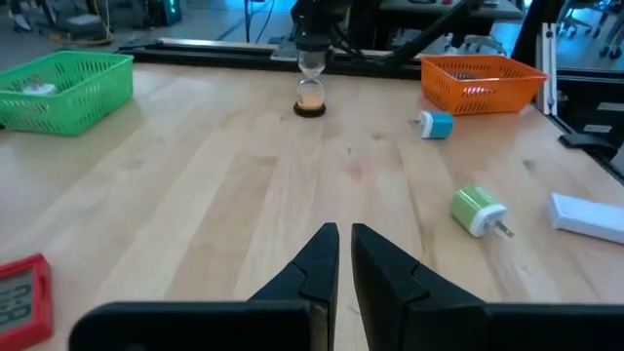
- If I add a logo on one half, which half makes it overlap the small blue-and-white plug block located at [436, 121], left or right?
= right
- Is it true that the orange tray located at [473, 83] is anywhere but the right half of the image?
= no
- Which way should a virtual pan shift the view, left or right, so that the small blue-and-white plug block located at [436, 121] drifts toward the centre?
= right
